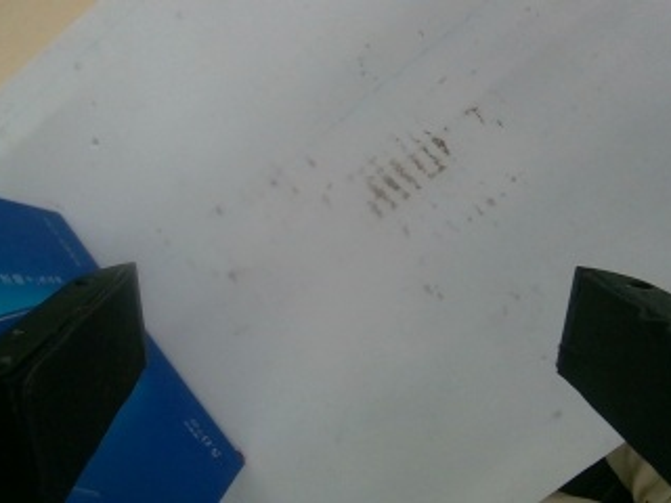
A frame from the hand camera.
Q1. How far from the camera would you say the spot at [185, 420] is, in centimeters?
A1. About 30.4 cm from the camera.

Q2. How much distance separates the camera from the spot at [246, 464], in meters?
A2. I'd estimate 0.334 m.

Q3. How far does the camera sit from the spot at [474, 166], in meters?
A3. That's 0.336 m.

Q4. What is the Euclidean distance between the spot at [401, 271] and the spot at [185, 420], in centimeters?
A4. Roughly 18.3 cm.

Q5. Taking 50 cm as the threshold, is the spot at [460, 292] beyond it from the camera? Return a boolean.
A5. False

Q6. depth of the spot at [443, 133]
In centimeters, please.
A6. It's roughly 33.8 cm from the lens.

